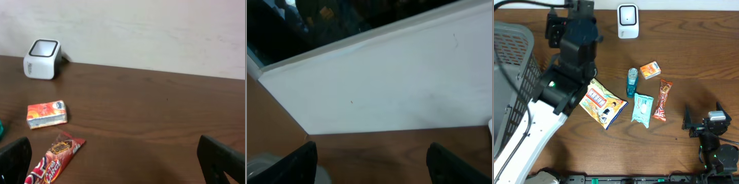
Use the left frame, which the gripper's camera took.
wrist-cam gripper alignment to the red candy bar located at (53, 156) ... 8.6 cm to the left / 11.9 cm down
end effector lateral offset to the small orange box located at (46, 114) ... 12.6 cm to the left
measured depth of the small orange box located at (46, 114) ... 32.0 cm
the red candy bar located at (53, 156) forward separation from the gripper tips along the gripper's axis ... 11.0 cm
